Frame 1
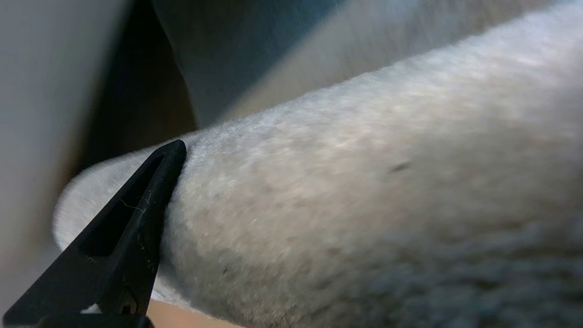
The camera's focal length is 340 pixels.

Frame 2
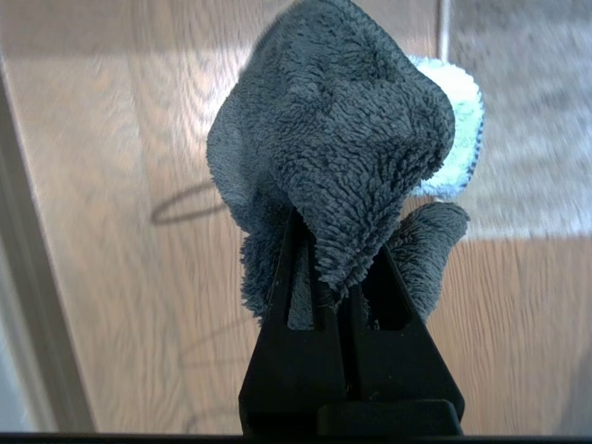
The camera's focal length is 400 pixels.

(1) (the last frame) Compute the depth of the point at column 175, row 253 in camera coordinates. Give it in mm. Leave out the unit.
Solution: 421
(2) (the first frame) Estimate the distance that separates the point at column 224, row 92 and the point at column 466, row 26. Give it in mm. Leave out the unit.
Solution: 248
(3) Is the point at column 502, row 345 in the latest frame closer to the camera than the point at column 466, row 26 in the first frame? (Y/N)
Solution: N
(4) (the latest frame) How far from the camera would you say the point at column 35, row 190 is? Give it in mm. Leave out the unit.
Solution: 397
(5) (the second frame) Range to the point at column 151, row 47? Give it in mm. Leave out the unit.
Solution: 361
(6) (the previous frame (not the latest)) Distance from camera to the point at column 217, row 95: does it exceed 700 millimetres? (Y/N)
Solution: N
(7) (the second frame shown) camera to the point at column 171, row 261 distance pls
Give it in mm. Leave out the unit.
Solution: 424
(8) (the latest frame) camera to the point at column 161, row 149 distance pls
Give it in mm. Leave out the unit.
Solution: 388
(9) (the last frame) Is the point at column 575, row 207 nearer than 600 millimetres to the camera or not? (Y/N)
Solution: Y
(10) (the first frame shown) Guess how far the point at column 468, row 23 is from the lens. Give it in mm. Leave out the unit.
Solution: 183
